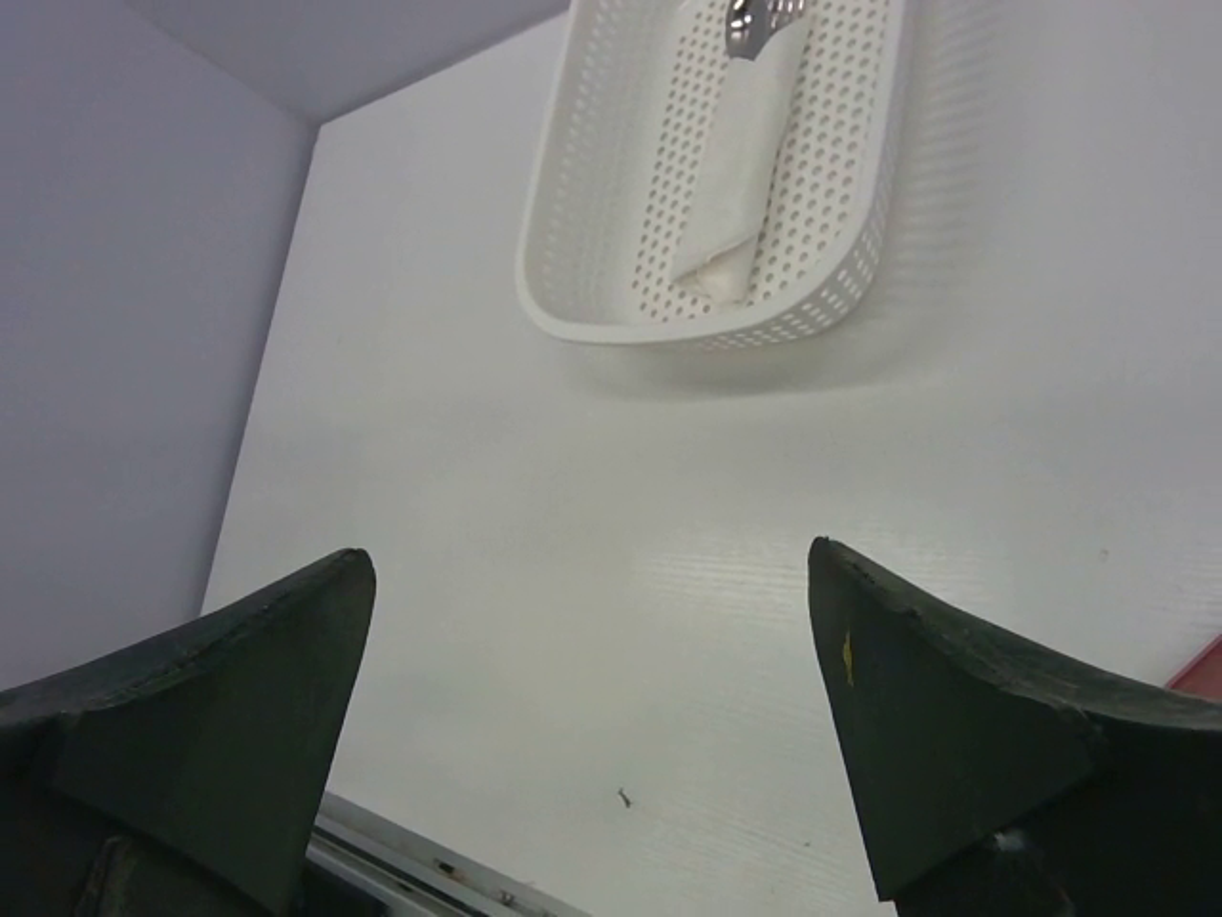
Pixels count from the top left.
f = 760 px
Operator: The napkin: how long in millimeters?
Robot: 176 millimetres
Operator: The napkin is how far from the camera in millimeters?
Robot: 478 millimetres
